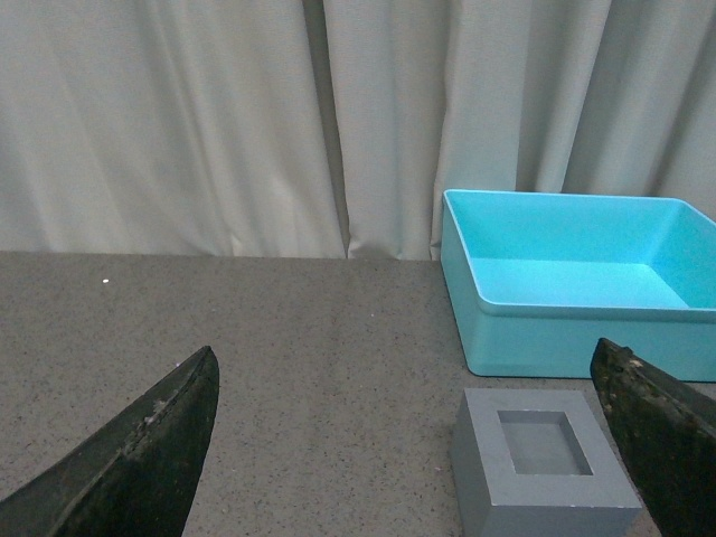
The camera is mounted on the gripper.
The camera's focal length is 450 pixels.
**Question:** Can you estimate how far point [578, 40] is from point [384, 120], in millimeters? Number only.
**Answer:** 228

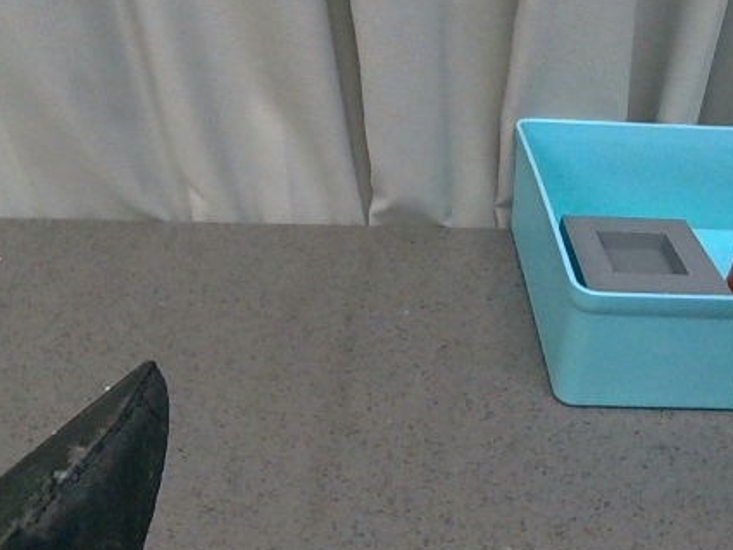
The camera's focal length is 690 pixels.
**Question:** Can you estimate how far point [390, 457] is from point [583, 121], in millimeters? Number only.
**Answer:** 332

